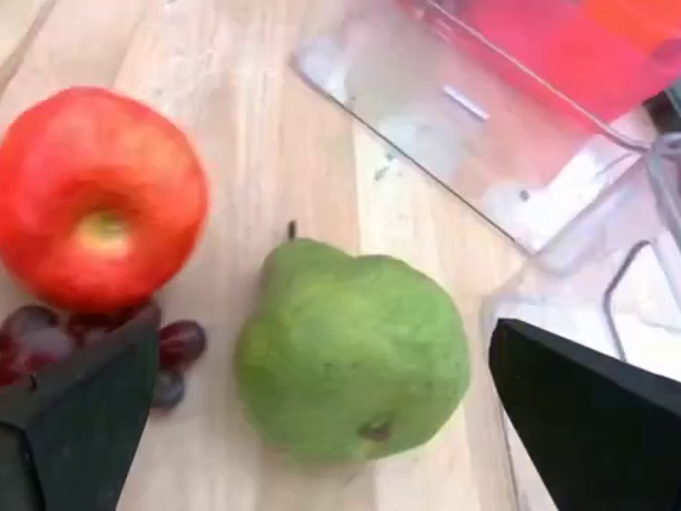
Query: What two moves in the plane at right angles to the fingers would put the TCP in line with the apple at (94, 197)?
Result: 0.067 meters left and 0.023 meters up in the gripper's own frame.
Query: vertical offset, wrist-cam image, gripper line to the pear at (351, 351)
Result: Move 0.016 meters down.
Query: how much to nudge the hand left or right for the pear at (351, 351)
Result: Around 0.010 meters right.
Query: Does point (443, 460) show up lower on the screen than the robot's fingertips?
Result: Yes.
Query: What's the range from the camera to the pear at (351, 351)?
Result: 0.129 meters, roughly.
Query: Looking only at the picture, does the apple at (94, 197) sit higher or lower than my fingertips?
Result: In the picture, the apple at (94, 197) appears higher than the fingertips.
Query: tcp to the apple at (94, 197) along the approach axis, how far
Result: About 0.040 meters along the axis.
